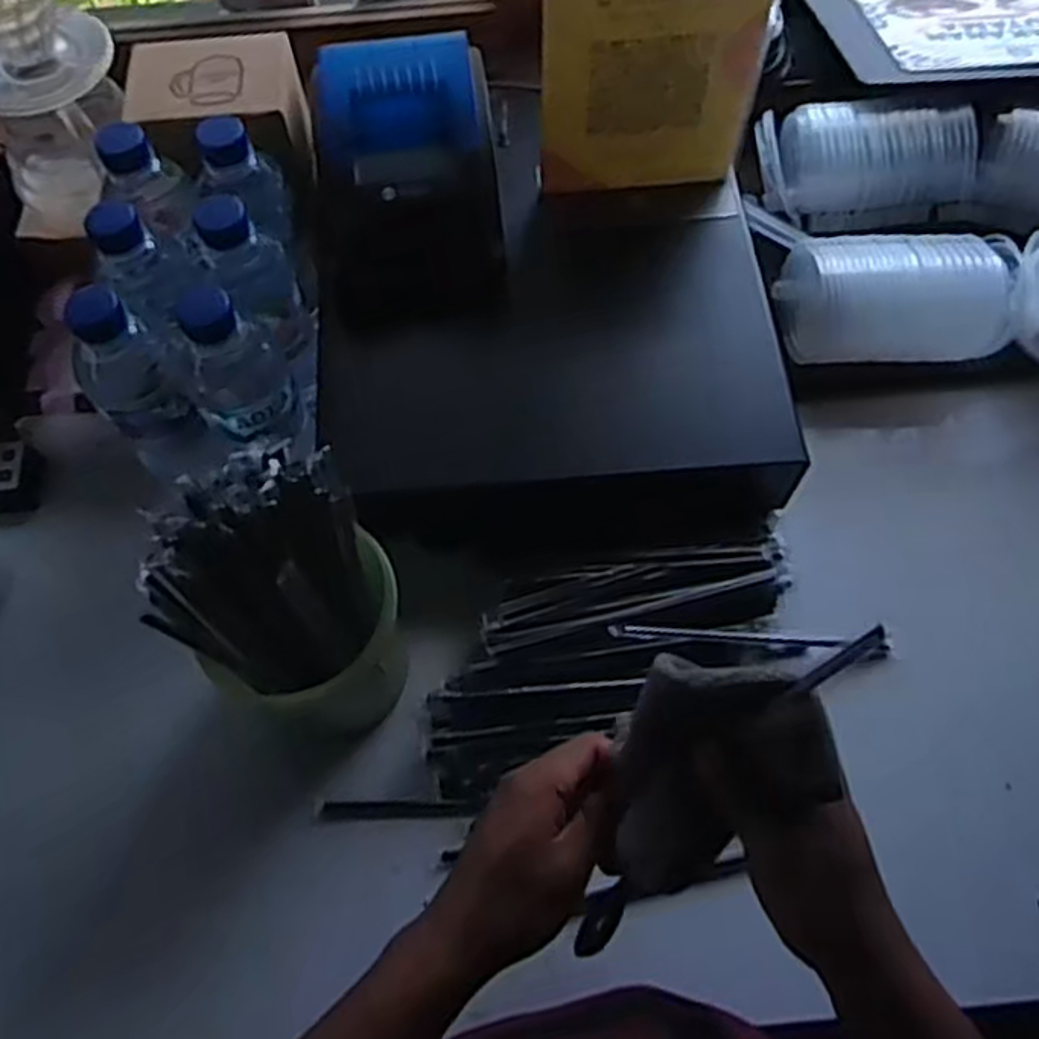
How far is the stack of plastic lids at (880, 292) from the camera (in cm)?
71.6
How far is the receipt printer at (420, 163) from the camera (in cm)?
68.1
